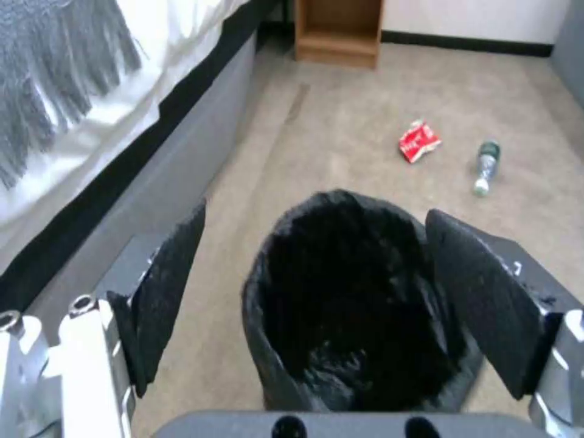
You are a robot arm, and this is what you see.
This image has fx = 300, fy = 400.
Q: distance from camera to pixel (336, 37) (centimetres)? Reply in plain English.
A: In this image, the depth of pixel (336, 37) is roughly 148.4 cm.
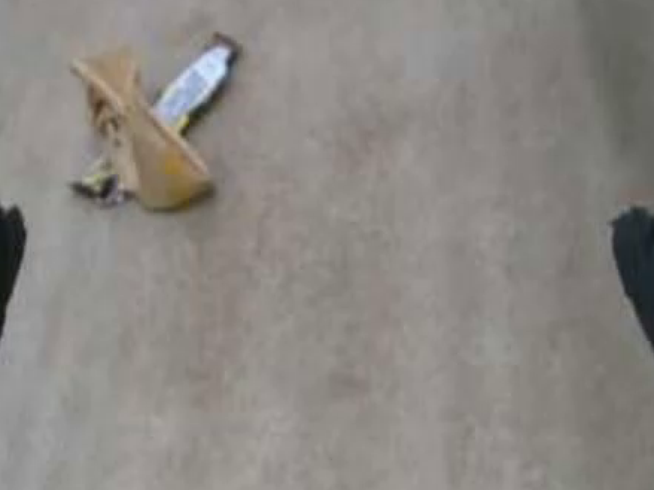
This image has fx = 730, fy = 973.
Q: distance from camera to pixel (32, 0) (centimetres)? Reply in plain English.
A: In this image, the depth of pixel (32, 0) is roughly 94.8 cm.
